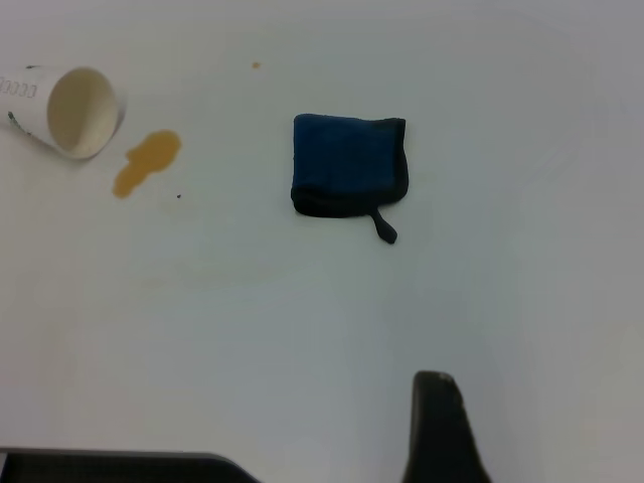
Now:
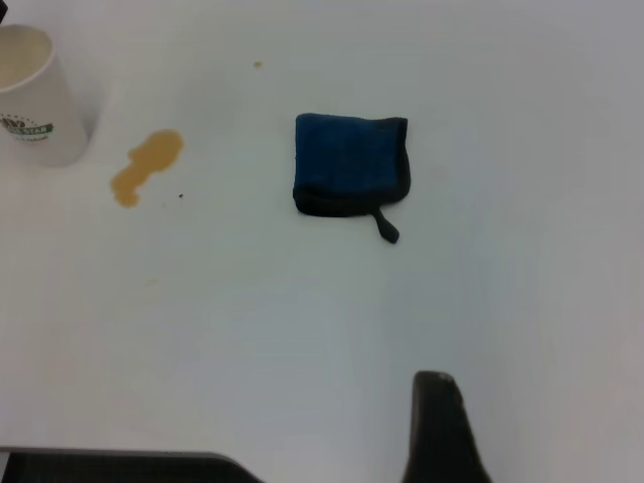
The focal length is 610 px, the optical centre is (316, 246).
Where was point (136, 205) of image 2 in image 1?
[135, 204]
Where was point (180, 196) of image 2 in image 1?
[178, 197]
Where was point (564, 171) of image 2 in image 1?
[561, 172]
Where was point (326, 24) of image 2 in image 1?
[324, 25]
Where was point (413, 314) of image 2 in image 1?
[411, 314]
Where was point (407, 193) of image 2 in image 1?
[405, 194]
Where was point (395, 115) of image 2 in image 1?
[394, 116]
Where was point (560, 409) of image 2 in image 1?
[558, 409]
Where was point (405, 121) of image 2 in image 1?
[403, 121]
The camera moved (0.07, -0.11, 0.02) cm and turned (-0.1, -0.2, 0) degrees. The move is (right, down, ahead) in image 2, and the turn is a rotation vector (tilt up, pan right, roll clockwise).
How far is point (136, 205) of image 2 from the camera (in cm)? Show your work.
In image 1: (135, 204)
Lens distortion: small
Without the rotation = (135, 204) rotated by (0.1, 0.2, 0) degrees = (137, 203)
Parallax in y = 203 - 205 = -2 px, too small to triangulate
Depth ≈ 59.2 cm
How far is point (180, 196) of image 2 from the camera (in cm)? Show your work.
In image 1: (178, 197)
Lens distortion: small
Without the rotation = (178, 197) rotated by (0.1, 0.2, 0) degrees = (180, 196)
Parallax in x = 180 - 180 = 0 px, too small to triangulate
Depth ≈ 59.5 cm
